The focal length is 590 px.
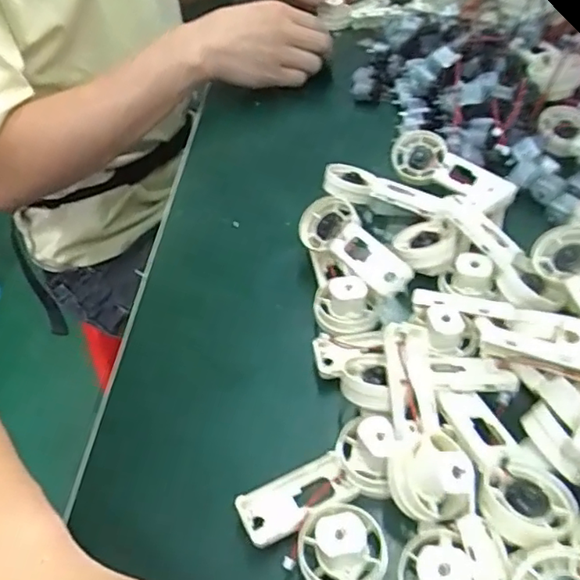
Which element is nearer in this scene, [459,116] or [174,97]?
[459,116]

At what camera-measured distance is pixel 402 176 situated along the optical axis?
430 mm

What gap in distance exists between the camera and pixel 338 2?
622mm

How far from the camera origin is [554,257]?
1.137 feet

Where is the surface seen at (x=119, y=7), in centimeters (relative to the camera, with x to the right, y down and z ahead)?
(-17.5, -29.1, 60.7)

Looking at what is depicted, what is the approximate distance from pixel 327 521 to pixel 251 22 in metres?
0.426

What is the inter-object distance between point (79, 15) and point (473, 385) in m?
0.495

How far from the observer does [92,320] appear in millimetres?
730

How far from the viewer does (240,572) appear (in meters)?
0.277

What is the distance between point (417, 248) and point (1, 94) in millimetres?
371

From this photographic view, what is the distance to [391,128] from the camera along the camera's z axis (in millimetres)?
520

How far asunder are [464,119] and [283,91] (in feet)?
0.594

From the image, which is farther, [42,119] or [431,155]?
[42,119]

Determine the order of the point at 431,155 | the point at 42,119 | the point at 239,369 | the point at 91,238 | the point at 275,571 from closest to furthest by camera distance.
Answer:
1. the point at 275,571
2. the point at 239,369
3. the point at 431,155
4. the point at 42,119
5. the point at 91,238

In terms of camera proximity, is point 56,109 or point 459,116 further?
point 56,109

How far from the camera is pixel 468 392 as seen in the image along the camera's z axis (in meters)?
0.307

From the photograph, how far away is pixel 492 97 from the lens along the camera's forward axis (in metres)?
0.430

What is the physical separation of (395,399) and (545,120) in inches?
10.64

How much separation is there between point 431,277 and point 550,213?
0.101m

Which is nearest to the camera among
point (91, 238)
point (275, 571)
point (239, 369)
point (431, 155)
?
point (275, 571)

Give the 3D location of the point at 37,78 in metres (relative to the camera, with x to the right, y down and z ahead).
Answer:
(-0.242, -0.202, 0.563)

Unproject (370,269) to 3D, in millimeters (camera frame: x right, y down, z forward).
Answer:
(48, -12, 355)

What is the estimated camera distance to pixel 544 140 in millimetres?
423
